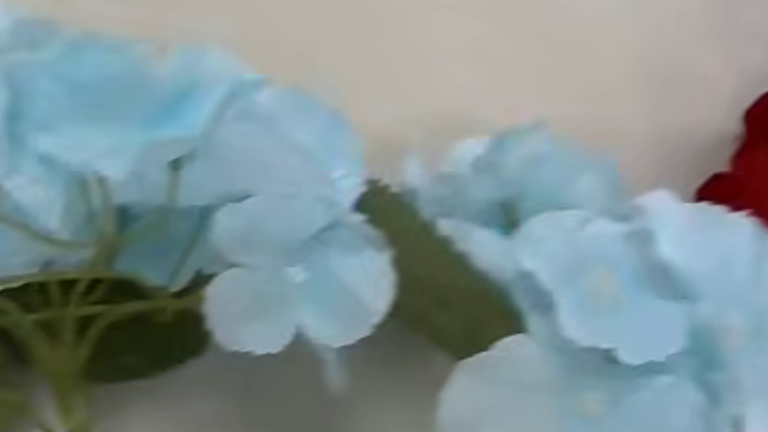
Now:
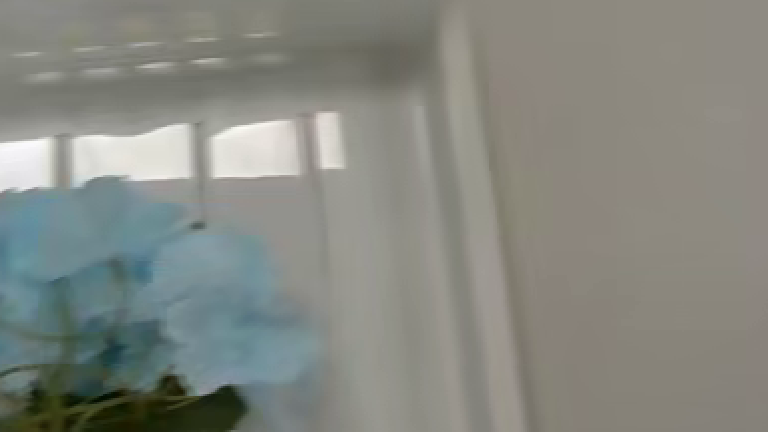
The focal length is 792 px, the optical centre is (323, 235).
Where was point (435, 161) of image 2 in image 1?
out of view
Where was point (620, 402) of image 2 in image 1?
out of view
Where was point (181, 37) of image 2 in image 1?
out of view
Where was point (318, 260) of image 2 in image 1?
out of view
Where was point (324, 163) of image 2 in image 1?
out of view
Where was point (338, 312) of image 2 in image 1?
out of view
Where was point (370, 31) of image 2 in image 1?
out of view
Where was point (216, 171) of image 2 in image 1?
out of view
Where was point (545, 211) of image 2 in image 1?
out of view
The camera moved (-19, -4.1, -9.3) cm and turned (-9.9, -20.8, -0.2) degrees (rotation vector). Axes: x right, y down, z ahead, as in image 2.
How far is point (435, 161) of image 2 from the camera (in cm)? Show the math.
Same point in image 1: out of view, so can't triangulate
Depth ~ 35.2 cm
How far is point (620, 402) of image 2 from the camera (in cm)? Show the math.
Same point in image 1: out of view, so can't triangulate
Depth ~ 33.9 cm
